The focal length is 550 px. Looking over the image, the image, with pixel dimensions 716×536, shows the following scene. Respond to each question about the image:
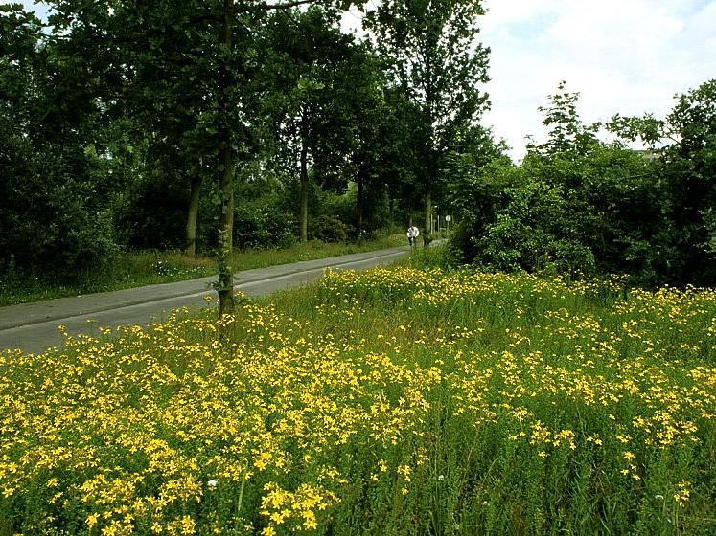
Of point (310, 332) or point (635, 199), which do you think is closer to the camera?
point (310, 332)

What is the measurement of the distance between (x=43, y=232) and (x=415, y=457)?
41.4 feet

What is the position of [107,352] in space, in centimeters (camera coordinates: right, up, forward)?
(-293, -99, 648)

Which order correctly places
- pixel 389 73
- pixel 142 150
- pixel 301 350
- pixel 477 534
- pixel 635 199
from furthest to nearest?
pixel 389 73
pixel 635 199
pixel 142 150
pixel 301 350
pixel 477 534

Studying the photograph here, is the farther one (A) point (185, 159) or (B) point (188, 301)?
(B) point (188, 301)

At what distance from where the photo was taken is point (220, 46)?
691 centimetres

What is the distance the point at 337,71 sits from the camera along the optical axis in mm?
8500

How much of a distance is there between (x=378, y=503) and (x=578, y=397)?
2342 mm

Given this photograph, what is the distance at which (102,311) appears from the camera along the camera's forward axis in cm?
1141

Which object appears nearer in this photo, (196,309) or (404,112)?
(196,309)

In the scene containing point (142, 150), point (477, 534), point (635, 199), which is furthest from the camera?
point (635, 199)

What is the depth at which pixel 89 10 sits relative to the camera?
6957 millimetres

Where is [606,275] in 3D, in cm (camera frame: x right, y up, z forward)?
(533, -15, 1187)

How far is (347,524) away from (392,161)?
32067mm

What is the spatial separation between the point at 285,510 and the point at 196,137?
549 centimetres

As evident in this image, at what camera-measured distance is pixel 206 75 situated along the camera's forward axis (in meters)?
7.19

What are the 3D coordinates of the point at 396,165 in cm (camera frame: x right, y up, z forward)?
(237, 636, 3416)

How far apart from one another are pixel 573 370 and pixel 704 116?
9.21m

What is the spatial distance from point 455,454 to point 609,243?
32.8 ft

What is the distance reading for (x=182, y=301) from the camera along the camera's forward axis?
13.0m

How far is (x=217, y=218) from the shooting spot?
7.91 metres

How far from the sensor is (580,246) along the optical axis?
40.3ft

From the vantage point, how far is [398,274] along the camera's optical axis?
468 inches
